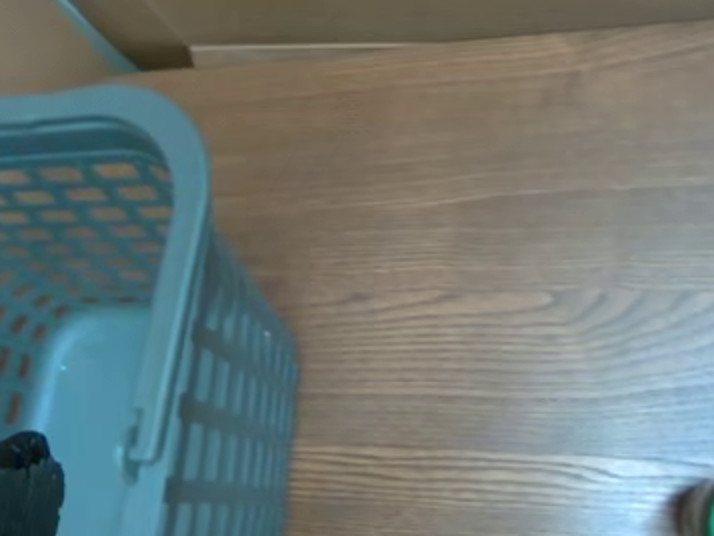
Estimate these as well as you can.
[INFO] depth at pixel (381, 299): 54.5 centimetres
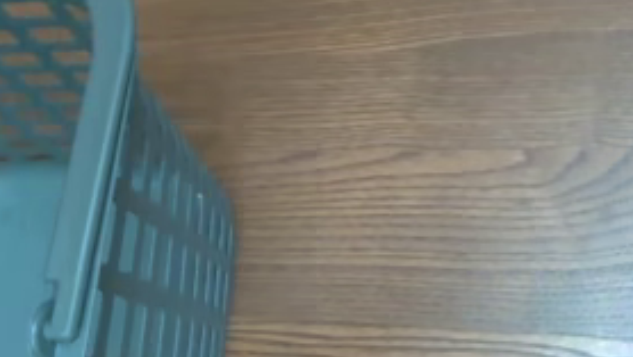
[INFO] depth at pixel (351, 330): 50.7 centimetres
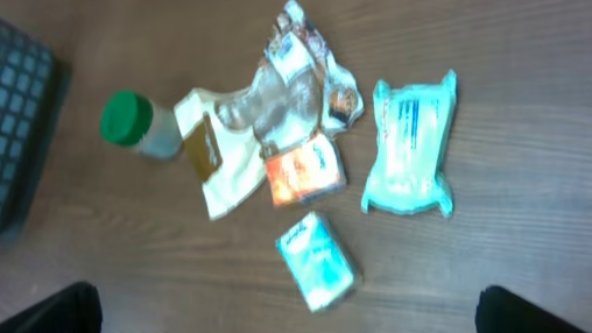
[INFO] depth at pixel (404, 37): 38.2 centimetres
